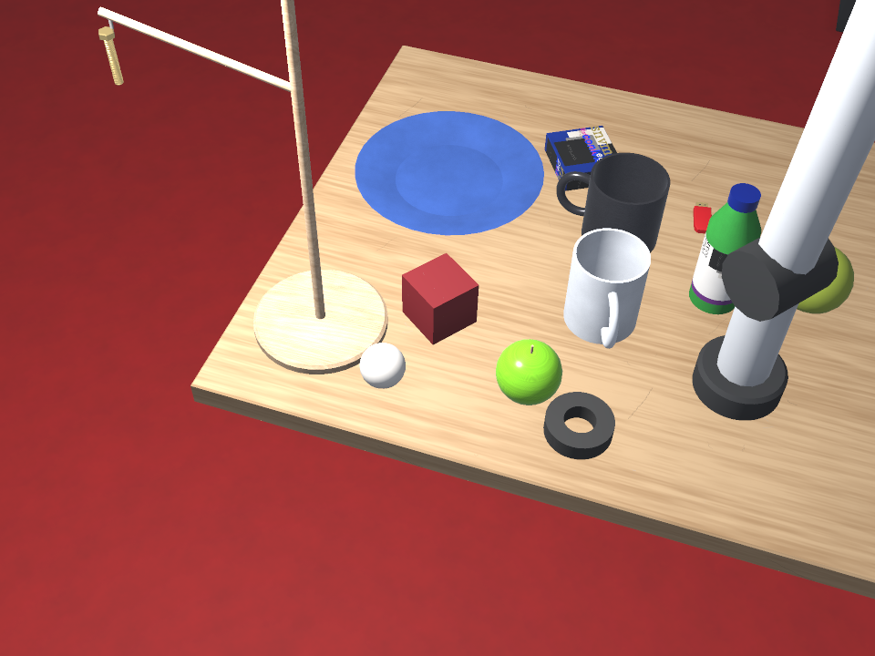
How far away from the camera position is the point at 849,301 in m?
1.15

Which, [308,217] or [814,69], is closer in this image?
[308,217]

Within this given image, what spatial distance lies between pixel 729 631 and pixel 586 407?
85.7 cm

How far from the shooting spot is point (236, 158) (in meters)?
2.46

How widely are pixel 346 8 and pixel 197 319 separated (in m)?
1.17

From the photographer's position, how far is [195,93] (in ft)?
8.61

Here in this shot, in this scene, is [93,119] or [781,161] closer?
[781,161]

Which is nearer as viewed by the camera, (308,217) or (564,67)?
(308,217)

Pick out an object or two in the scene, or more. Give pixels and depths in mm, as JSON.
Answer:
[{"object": "bottle", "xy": [722, 241], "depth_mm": 1063}, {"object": "block", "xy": [439, 298], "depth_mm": 1069}]

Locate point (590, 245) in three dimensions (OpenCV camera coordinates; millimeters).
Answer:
(160, -86, 1097)

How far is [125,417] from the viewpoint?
196.5 cm

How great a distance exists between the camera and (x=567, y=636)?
1.69 meters

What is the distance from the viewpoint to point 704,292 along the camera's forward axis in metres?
1.12

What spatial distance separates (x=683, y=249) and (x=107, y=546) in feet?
3.70

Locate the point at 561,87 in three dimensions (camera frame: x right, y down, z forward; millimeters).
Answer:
(167, -323, 1404)

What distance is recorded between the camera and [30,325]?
211.2cm

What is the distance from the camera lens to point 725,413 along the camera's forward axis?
103.8cm

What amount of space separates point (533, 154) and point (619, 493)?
0.47 m
